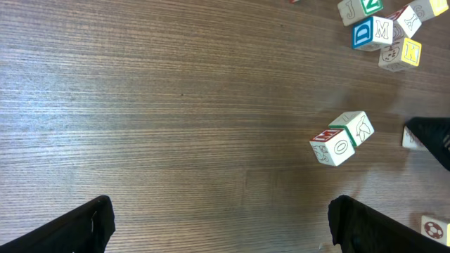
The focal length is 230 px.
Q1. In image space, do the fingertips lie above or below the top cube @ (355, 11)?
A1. below

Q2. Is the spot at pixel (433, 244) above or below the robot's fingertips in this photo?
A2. below

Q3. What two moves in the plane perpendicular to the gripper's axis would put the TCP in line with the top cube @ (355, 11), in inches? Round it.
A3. right: 6 in, up: 3 in

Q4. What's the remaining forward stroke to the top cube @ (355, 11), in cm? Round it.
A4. 23 cm

